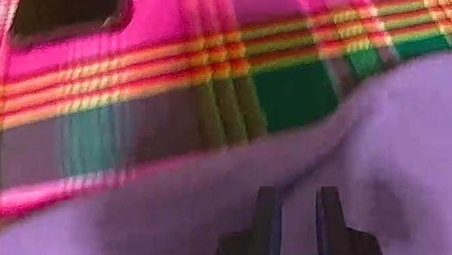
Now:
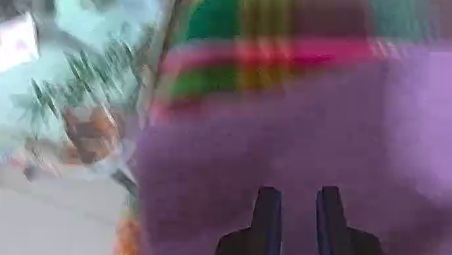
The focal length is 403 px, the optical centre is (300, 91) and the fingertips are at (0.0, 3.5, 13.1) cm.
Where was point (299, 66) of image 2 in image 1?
[1, 219]
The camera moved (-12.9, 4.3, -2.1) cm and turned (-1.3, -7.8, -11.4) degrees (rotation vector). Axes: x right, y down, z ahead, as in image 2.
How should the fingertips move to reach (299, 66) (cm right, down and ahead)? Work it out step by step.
Same point in image 1: (1, 219)
Lens distortion: too large to triangulate
Estimated depth ≈ 18.4 cm
Right of the camera = (x − centre x) × depth ÷ focal length = (299 − 300) × 18.4 ÷ 403 = 0.0 cm
Down from the camera = (y − centre y) × depth ÷ focal length = (66 − 91) × 18.4 ÷ 403 = -1.1 cm
From the fingertips = (right, down, depth) − fingertips = (0.0, -1.1, 18.4) − (0.0, 3.5, 13.1) = (0.0, -4.6, 5.3) cm
If I closed now, would that point be between the fingertips? no
